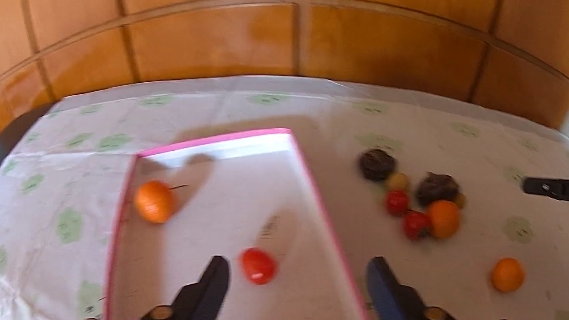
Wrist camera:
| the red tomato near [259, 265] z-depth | 7.6 in. |
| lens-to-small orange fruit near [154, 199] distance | 8.5 in. |
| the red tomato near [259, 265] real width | 0.9 in. |
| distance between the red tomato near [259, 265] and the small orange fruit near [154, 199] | 4.5 in. |
